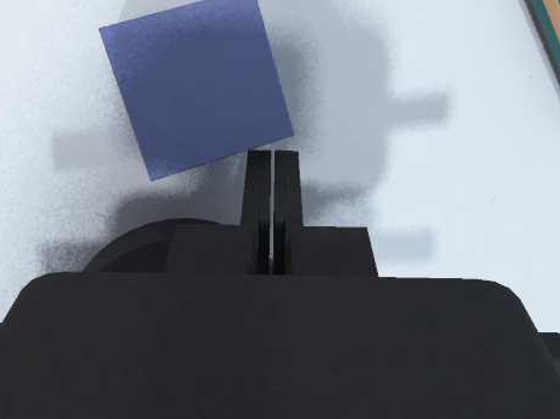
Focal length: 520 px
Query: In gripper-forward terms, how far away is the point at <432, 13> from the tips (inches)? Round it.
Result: 2
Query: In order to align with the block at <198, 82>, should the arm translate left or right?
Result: left
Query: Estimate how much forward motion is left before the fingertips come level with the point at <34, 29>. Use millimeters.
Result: 19
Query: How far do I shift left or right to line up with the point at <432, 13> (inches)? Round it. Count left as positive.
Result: -2
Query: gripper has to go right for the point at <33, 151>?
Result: No
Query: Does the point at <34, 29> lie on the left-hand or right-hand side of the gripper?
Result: left
